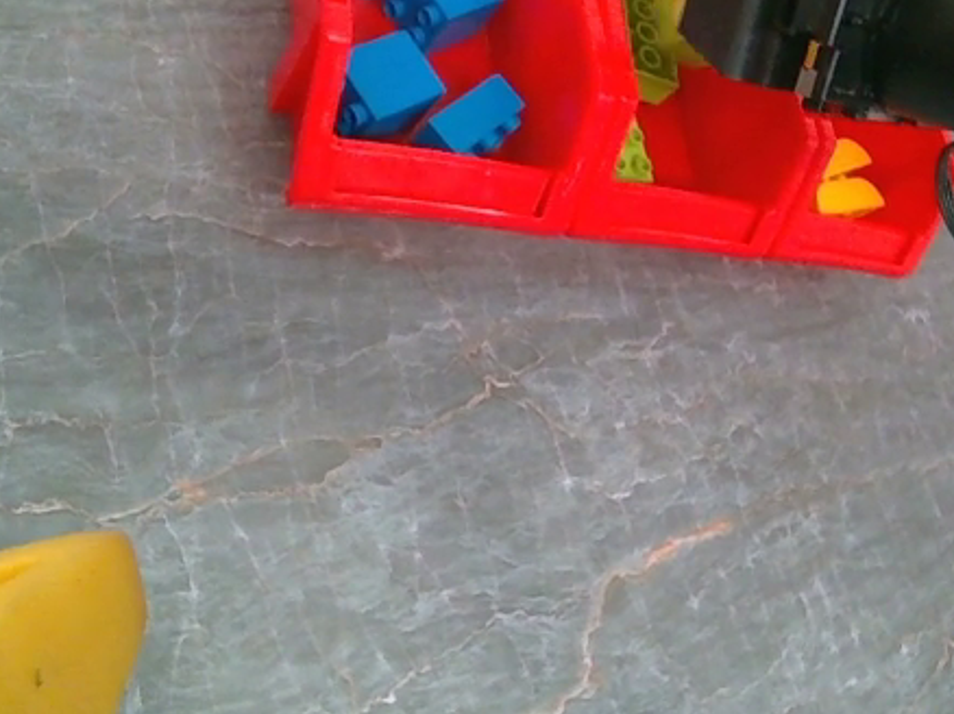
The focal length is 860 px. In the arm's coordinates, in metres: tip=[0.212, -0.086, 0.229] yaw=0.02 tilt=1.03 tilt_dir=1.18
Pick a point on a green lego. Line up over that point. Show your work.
Green lego: pixel (654, 66)
Where the gripper would land: (162, 634)
Error right in the picture ~ 0.194 m
Error up in the picture ~ 0.282 m
Picture right, in the arm's axes = (cos(yaw), sin(yaw)) = (cos(0.02), sin(0.02)) = (1.000, 0.020)
Picture up, in the arm's axes = (-sin(yaw), cos(yaw)) = (-0.020, 1.000)
Move = error right * picture right + error up * picture up = 0.194 * (1.000, 0.020) + 0.282 * (-0.020, 1.000) = (0.188, 0.286) m
Goal = tip + move = (0.212, -0.086) + (0.188, 0.286) = (0.400, 0.200) m
Length of the move = sqrt(0.188**2 + 0.286**2) = 0.342 m
Already lined up (within 0.02 m)? 0.342 >= 0.02, so no
